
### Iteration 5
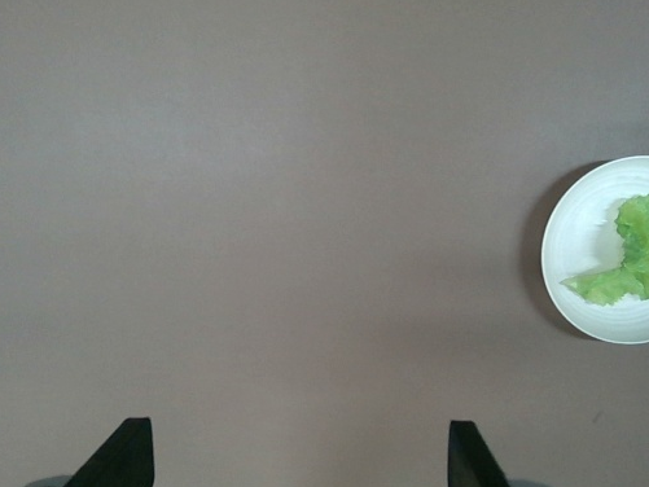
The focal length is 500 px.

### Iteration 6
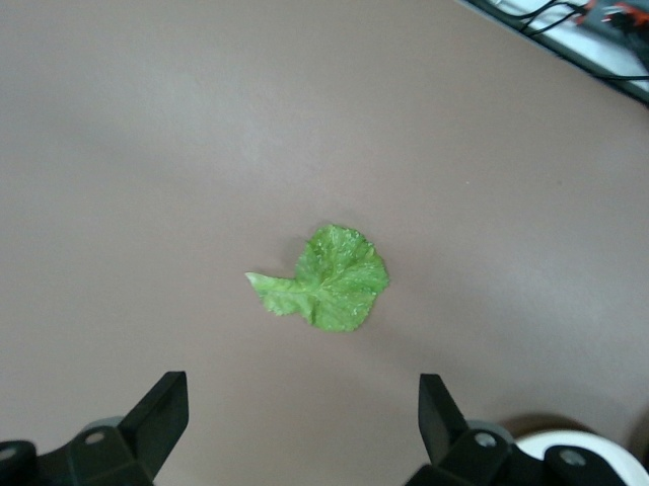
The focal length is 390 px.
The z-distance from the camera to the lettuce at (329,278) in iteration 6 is 481 mm.
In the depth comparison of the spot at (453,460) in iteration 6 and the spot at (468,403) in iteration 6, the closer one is the spot at (453,460) in iteration 6.
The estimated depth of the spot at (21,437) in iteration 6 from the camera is 534 mm.
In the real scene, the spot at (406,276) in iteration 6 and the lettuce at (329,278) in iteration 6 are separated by 94 mm, point to point.
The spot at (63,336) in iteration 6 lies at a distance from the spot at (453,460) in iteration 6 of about 567 mm.
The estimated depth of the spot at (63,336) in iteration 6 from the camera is 514 mm.
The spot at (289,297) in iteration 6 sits 488 mm from the camera.
